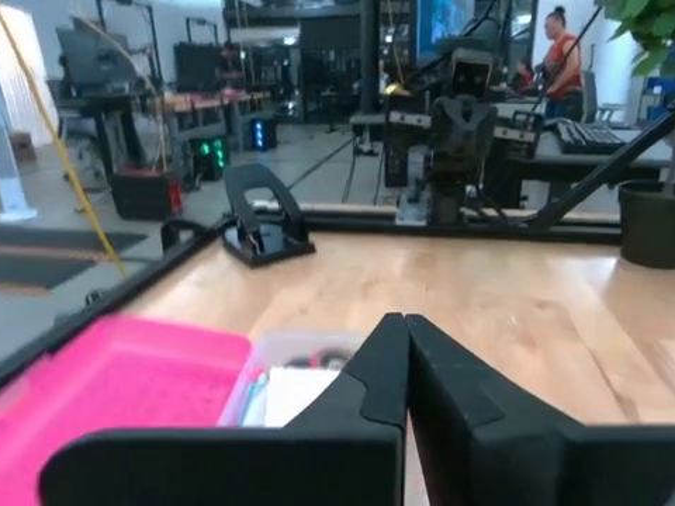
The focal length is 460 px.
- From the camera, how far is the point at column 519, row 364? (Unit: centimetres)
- 39.0 cm
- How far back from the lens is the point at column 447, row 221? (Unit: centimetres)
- 71.7 cm
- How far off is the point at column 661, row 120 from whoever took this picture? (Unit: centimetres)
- 58.3 cm
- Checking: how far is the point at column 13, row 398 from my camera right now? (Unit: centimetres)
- 31.0 cm
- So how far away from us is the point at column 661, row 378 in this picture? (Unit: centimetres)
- 36.1 cm
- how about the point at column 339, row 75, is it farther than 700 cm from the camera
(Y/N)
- N
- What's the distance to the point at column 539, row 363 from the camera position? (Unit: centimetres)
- 39.1 cm
